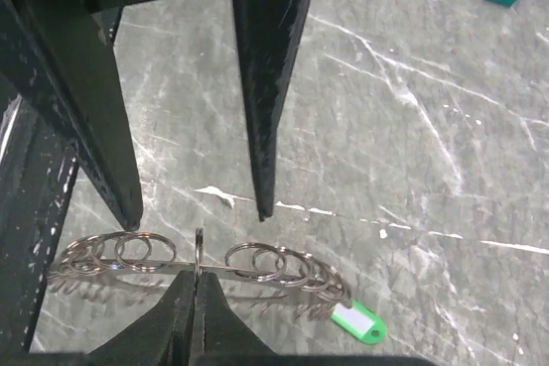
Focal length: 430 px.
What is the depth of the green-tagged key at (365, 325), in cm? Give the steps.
True size ≈ 4.1 cm
Edge pixels: (336, 304), (382, 338)
Apparent size = √((382 - 336)² + (338 - 304)²) = 57 px
Depth = focal length × true size / apparent size = 430 × 4.1 / 57 = 30.9 cm
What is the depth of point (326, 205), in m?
0.348
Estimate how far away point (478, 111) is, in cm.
36.0
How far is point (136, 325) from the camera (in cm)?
9.6
